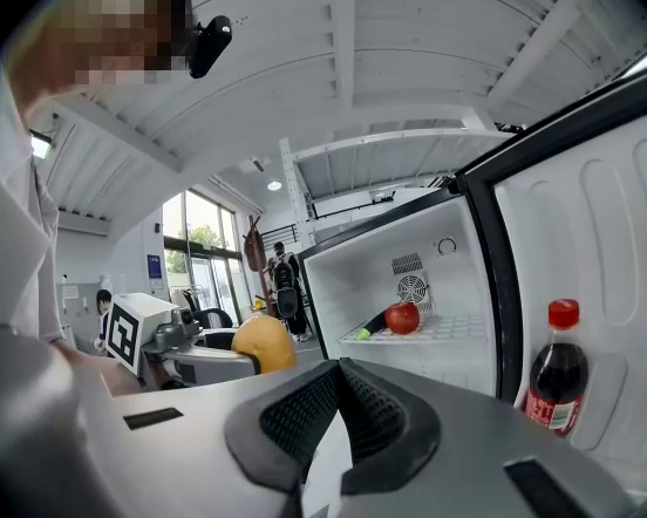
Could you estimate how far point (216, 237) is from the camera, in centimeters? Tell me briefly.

Measured from the camera, point (216, 237) is 514 cm away.

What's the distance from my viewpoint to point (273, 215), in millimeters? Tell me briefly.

The distance between the lens and point (273, 215) is 6882 mm.

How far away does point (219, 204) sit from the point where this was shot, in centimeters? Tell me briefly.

Measured from the camera, point (219, 204) is 556 cm away.

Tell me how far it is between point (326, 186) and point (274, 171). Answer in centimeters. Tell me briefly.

As the crow flies, point (326, 186) to point (274, 171) is 453 cm.

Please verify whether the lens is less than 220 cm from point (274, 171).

No

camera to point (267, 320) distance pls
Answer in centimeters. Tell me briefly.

The distance between the lens and point (267, 320) is 18 cm.

